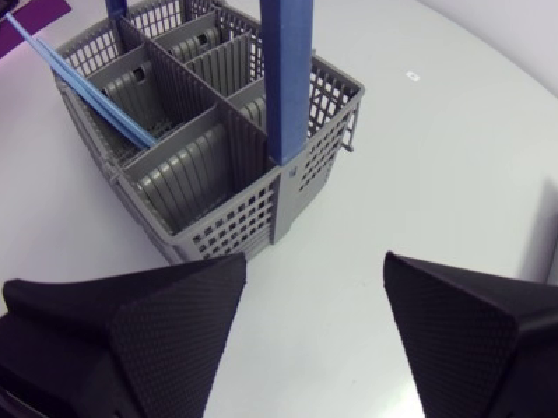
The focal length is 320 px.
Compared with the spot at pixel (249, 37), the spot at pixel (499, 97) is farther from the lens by 15.8cm.
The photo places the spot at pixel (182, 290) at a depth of 7.1cm.
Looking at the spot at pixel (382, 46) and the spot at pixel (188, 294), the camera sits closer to the spot at pixel (188, 294).
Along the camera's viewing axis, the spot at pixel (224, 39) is 25.0cm out.
